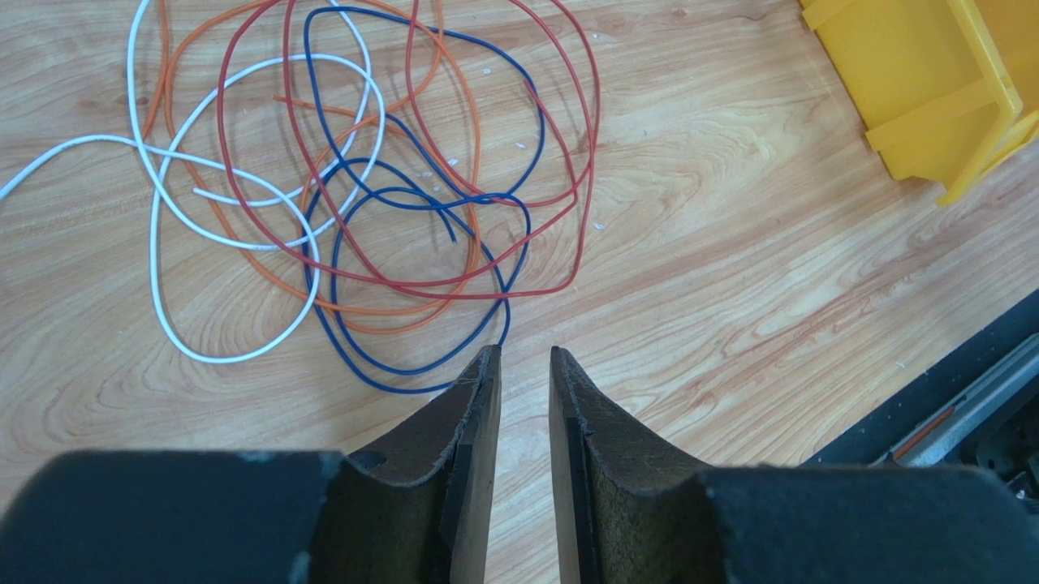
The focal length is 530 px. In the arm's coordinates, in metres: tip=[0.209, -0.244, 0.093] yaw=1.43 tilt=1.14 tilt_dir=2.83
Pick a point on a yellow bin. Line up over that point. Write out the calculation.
Yellow bin: pixel (936, 57)
Spot straight below the gripper: (457, 383)
Offset right in the picture ≈ 0.251 m
Offset up in the picture ≈ 0.186 m
Picture right, in the arm's axes = (cos(yaw), sin(yaw)) = (cos(1.43), sin(1.43)) = (0.140, 0.990)
Picture up, in the arm's axes = (-sin(yaw), cos(yaw)) = (-0.990, 0.140)
Move = offset right × picture right + offset up × picture up = 0.251 × (0.140, 0.990) + 0.186 × (-0.990, 0.140) = (-0.149, 0.275) m
New position = tip + move = (0.209, -0.244) + (-0.149, 0.275) = (0.060, 0.031) m
Distance to move = √((-0.149)² + 0.275²) = 0.313 m
Lined up before the move (within 0.02 m)? 0.313 ≥ 0.02, so no
